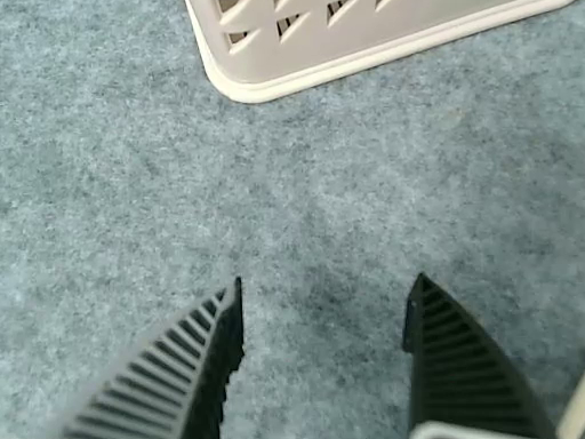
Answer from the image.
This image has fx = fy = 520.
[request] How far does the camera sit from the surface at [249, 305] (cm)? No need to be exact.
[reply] 16cm.
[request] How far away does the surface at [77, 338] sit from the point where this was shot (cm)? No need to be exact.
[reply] 16cm.
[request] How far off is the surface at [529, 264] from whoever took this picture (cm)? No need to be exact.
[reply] 16cm.
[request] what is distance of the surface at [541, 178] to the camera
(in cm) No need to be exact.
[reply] 16cm.
